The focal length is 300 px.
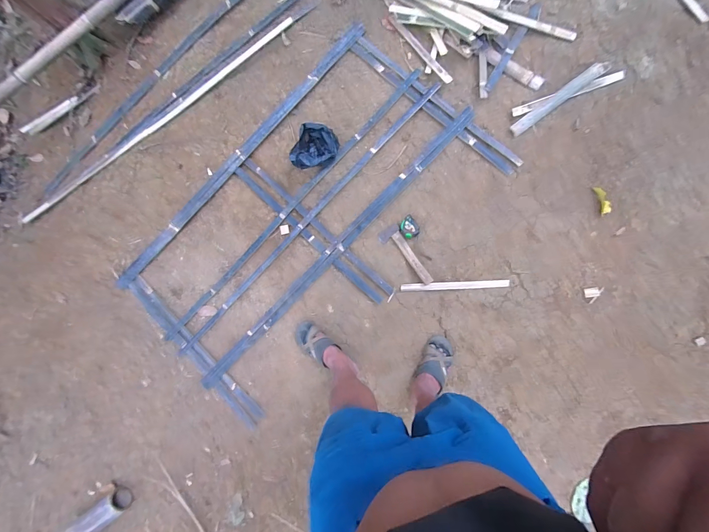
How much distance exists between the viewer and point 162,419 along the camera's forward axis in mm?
1316

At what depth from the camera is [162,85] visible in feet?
4.401

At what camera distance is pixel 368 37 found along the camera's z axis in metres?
1.249

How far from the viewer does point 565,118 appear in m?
1.137

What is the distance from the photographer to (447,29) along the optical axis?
1.175 m

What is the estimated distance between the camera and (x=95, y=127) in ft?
4.558

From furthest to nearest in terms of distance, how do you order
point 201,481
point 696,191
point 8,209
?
point 8,209 → point 201,481 → point 696,191

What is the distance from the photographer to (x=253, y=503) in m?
1.236

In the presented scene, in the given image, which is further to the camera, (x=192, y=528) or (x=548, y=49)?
(x=192, y=528)

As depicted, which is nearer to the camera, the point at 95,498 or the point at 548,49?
the point at 548,49

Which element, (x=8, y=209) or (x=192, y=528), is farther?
(x=8, y=209)

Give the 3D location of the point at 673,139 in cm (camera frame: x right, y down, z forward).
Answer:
(113.6, -45.2, 107.3)

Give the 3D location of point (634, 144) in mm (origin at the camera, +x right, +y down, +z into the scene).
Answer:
(1015, -441, 1094)

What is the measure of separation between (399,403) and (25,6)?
2084 millimetres

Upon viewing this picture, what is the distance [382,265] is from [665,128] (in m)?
1.122

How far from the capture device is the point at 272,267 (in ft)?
4.134

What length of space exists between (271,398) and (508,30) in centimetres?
173.2

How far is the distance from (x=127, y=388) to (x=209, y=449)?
0.482 metres

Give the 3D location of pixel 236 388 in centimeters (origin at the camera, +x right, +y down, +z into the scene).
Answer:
(-48.9, 50.5, 124.7)

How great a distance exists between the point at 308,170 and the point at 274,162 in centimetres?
15.2

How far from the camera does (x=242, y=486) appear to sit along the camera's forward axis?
124.5 centimetres

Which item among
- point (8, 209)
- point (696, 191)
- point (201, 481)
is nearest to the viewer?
point (696, 191)

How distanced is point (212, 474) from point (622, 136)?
2.050m
